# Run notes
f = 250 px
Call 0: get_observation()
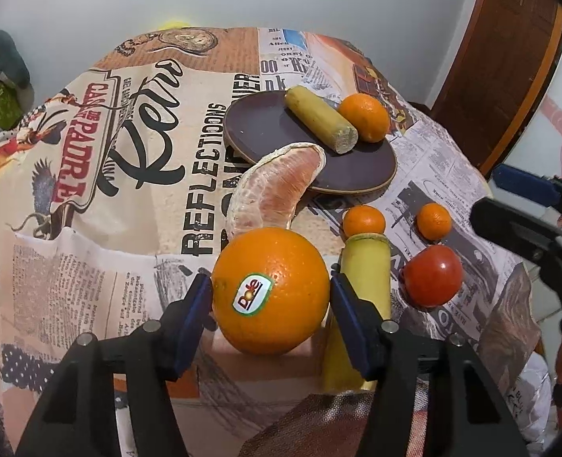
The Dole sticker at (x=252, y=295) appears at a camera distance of 100mm.
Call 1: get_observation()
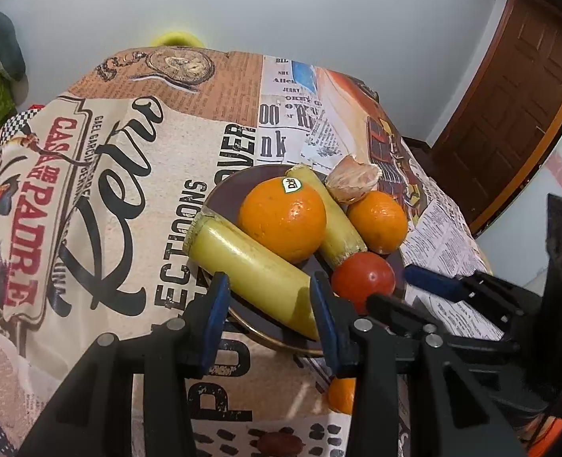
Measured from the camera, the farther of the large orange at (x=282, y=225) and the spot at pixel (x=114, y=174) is the spot at pixel (x=114, y=174).
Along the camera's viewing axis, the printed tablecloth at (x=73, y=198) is 169mm out.
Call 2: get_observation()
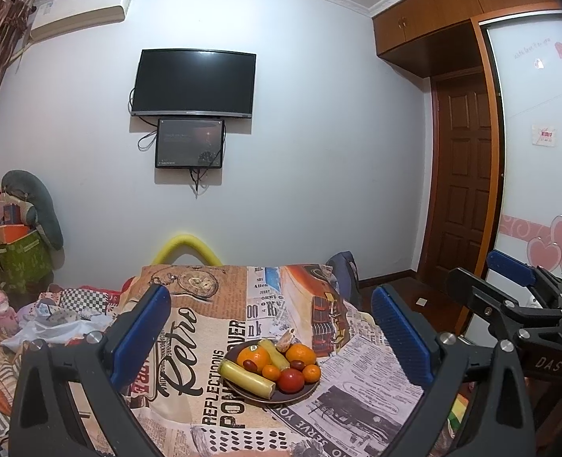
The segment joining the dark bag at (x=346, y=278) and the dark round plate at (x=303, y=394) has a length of 1319mm.
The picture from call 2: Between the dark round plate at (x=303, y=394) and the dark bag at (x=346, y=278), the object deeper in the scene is the dark bag.
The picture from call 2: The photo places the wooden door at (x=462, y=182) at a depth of 1643mm.
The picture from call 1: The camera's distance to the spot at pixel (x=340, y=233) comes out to 195mm.
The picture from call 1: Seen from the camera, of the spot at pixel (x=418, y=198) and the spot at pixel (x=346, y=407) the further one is the spot at pixel (x=418, y=198).
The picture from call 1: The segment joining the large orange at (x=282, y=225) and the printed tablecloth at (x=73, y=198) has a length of 199mm.
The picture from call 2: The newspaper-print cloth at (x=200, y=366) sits 426mm from the camera.
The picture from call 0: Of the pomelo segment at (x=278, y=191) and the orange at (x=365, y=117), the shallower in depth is the pomelo segment.
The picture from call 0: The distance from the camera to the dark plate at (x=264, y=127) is 252mm.
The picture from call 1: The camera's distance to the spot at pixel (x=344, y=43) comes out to 1027mm.
